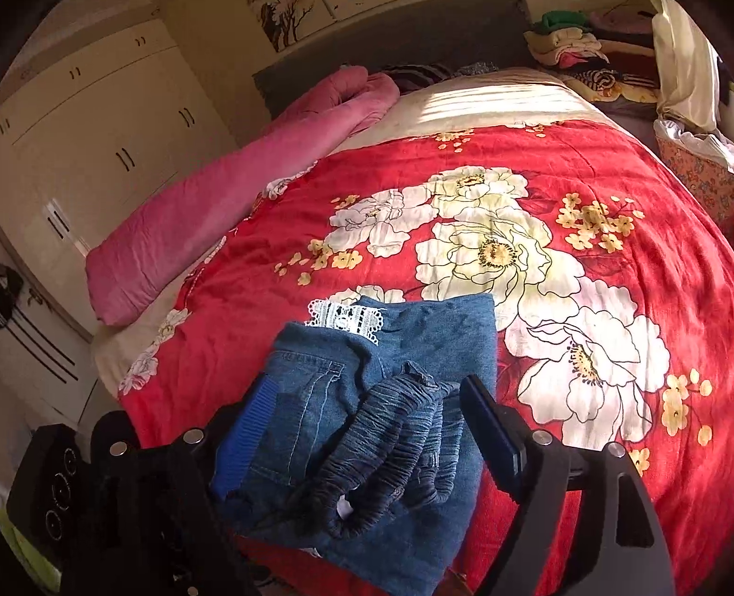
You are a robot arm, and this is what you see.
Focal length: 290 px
### What's the range from the camera to the pink quilt at (220, 206)?
A) 42.8 inches
B) 26.3 inches
B) 26.3 inches

### Distance from camera: which is greater, pixel (150, 278) or the waistband at (394, 446)?
A) the waistband at (394, 446)
B) pixel (150, 278)
B) pixel (150, 278)

### what is distance of pixel (171, 135) to the camera
A) 18.0 inches
B) 150.4 inches
C) 36.5 inches
D) 74.1 inches
D) 74.1 inches

### Quick one: pixel (154, 139) or the pants at (417, 338), which is farther out from the camera?
A) the pants at (417, 338)
B) pixel (154, 139)
B) pixel (154, 139)

### closest to cam between pixel (152, 281) and pixel (238, 99)?
A) pixel (152, 281)
B) pixel (238, 99)
A) pixel (152, 281)

### Can you tell how far pixel (570, 313) is from the camera?
A) 7.6 inches
B) 13.0 inches
C) 38.4 inches
D) 22.4 inches
A) 7.6 inches

### Give me the depth of pixel (457, 96).
A) 53.4 inches
B) 33.6 inches
B) 33.6 inches

